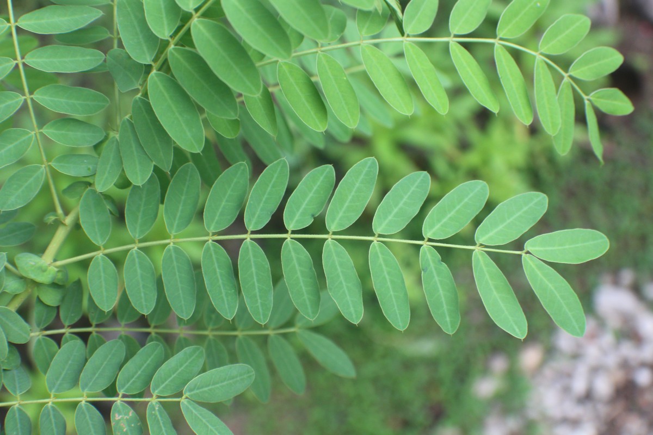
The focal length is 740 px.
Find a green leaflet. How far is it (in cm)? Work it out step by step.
Pixel: (439, 290)
Opposite edges: (425, 246), (453, 333)
Size in pixels = √((453 − 425)² + (333 − 246)²) = 91 px
Actual size ≈ 3.2 cm
Depth = focal length × actual size / size in pixels = 740 × 3.2 / 91 = 26.0 cm
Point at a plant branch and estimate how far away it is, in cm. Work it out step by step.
Pixel: (273, 236)
Opposite edges: (55, 262), (522, 252)
Size in pixels = √((522 − 55)² + (262 − 252)²) = 467 px
Actual size ≈ 16.6 cm
Depth = focal length × actual size / size in pixels = 740 × 16.6 / 467 = 26.3 cm
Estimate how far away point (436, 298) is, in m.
0.26
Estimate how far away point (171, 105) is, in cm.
24.7
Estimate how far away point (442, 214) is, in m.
0.27
